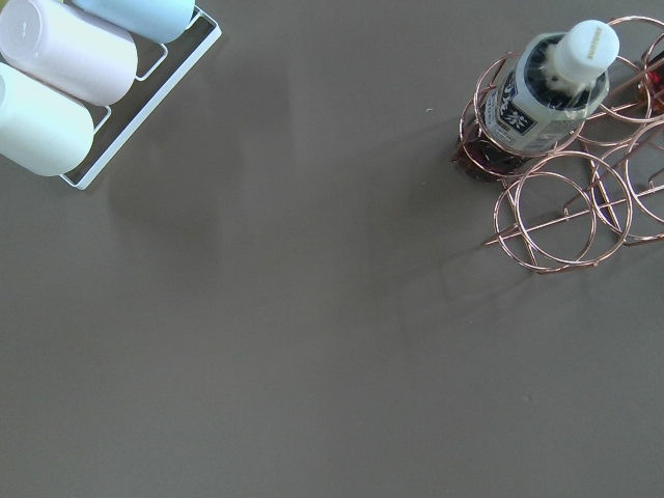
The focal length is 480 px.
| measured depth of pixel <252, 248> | 48.9 cm |
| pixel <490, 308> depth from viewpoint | 46.8 cm |
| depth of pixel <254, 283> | 48.4 cm |
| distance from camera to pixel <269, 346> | 47.6 cm |
